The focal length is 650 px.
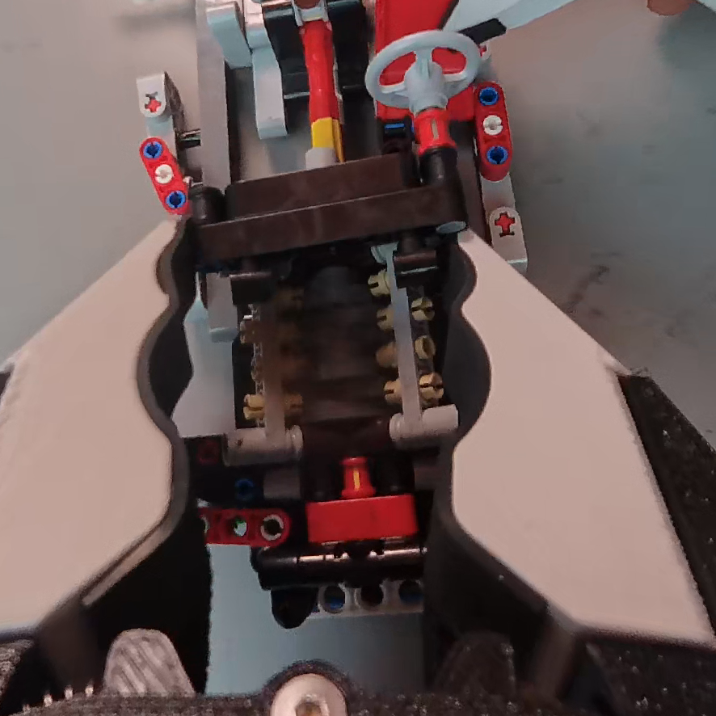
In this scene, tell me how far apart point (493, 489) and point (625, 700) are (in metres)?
0.024

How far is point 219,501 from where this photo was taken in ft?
0.456

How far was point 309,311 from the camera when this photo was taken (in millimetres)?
141

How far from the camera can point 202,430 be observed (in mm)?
172

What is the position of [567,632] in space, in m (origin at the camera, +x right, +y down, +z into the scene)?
(0.020, 0.026, 0.066)

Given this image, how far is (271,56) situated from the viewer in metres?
0.170

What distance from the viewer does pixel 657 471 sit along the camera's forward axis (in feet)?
0.269

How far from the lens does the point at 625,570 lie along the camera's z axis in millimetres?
71

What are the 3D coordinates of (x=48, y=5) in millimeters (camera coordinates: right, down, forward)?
(-102, -116, 197)

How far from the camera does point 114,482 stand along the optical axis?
0.077 m

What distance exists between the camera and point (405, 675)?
0.520 ft

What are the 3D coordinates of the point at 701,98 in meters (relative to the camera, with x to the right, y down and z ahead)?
(0.091, -0.071, 0.173)

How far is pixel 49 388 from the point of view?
89mm
